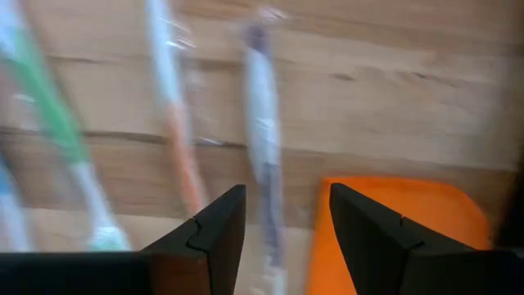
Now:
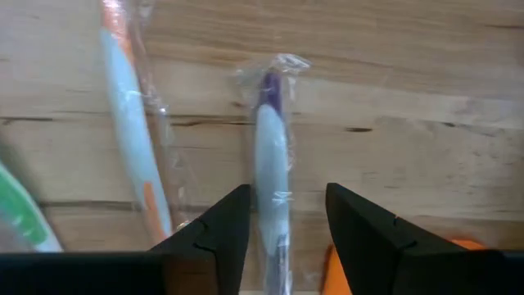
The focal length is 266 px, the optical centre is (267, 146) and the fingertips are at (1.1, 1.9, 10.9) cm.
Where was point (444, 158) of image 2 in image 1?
[417, 106]
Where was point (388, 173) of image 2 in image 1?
[369, 118]
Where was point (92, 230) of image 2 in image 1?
[123, 159]
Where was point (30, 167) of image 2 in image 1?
[76, 101]
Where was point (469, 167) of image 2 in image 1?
[440, 115]
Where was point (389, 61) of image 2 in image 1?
[364, 18]
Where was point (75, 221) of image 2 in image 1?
[111, 150]
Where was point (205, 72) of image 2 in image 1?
[210, 24]
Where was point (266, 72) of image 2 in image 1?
[260, 25]
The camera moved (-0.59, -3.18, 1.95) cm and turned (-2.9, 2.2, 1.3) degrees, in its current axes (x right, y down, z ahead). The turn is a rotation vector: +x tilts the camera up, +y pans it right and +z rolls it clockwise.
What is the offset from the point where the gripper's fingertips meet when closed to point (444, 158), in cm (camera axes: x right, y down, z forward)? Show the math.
Same point in image 1: (417, 106)
Lens distortion: small
Corrected for the turn = (417, 106) rotated by (2.9, -2.2, -1.3) degrees = (404, 90)
Disparity in y = 90 − 158 = -68 px
Pixels from centre = 90 − 146 = -56 px
Depth = (focal length × move down − pixels from centre × move ahead) ÷ disparity = (266 × (-3.18) − (-56) × 1.95) ÷ (-68) = (-845.88 − (-109.2)) ÷ (-68) = -736.68 ÷ (-68) = 10.8 cm
Right of the camera = (x − centre x) × depth ÷ focal length = (444 − 267) × 10.8 ÷ 266 = 7.2 cm
Down from the camera = (y − centre y) × depth ÷ focal length = (158 − 146) × 10.8 ÷ 266 = 0.5 cm
Offset = (right, down, depth) − fingertips = (7.2, 0.5, 10.8) − (1.1, 1.9, 10.9) = (6.1, -1.4, -0.1) cm
Would the fingertips close on that exact spot? no
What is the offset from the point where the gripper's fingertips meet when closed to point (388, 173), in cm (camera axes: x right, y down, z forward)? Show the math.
Same point in image 1: (369, 118)
Lens distortion: small
Corrected for the turn = (369, 118) rotated by (2.9, -2.2, -1.3) degrees = (357, 103)
Disparity in y = 103 − 173 = -70 px
Pixels from centre = 103 − 146 = -43 px
Depth = (focal length × move down − pixels from centre × move ahead) ÷ disparity = (266 × (-3.18) − (-43) × 1.95) ÷ (-70) = (-845.88 − (-83.85)) ÷ (-70) = -762.03 ÷ (-70) = 10.9 cm
Right of the camera = (x − centre x) × depth ÷ focal length = (388 − 267) × 10.9 ÷ 266 = 5.0 cm
Down from the camera = (y − centre y) × depth ÷ focal length = (173 − 146) × 10.9 ÷ 266 = 1.1 cm
Offset = (right, down, depth) − fingertips = (5.0, 1.1, 10.9) − (1.1, 1.9, 10.9) = (3.9, -0.8, 0.0) cm
Would the fingertips close on that exact spot? maybe
